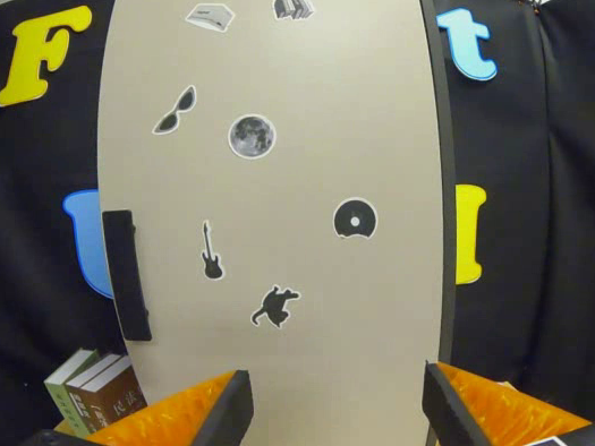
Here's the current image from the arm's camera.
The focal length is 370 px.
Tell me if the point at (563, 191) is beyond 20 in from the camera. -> yes
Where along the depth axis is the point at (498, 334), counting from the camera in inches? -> 47 in
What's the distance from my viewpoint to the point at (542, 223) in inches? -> 46 in
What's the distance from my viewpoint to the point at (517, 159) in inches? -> 45 in
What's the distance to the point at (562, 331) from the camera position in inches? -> 41 in
